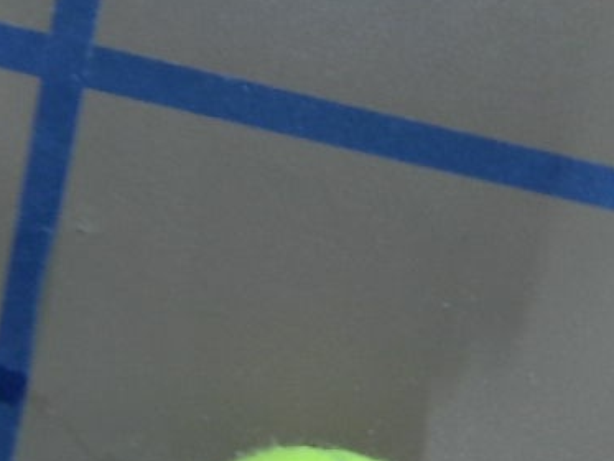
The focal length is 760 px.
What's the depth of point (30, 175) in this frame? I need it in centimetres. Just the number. 17.6
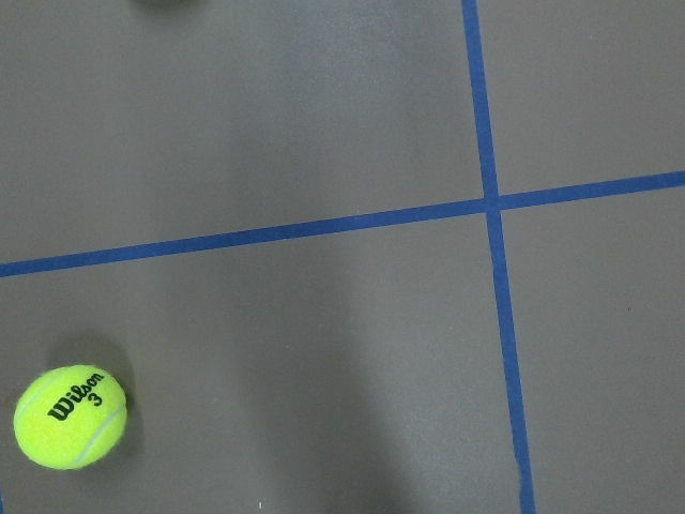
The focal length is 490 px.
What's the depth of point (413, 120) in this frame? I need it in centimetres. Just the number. 34.7
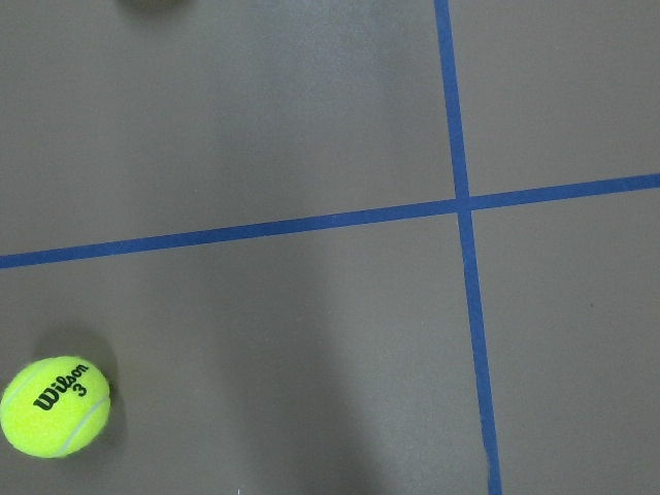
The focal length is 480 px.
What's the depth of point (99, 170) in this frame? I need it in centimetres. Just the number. 36.5
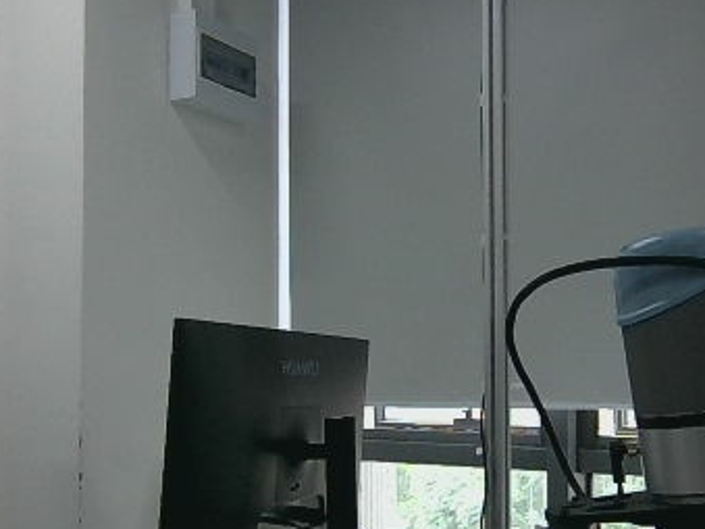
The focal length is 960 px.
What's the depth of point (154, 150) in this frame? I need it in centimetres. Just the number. 265.7
